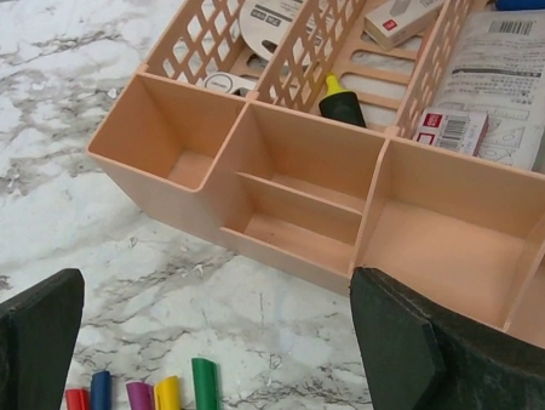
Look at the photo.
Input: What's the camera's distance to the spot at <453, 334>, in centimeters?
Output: 9.2 centimeters.
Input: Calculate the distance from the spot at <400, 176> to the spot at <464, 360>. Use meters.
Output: 0.193 meters.
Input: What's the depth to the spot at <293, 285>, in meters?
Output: 0.308 meters.
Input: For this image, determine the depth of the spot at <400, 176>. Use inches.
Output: 10.4 inches.
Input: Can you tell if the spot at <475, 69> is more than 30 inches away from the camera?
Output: No.
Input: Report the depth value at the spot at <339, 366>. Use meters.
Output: 0.280 meters.
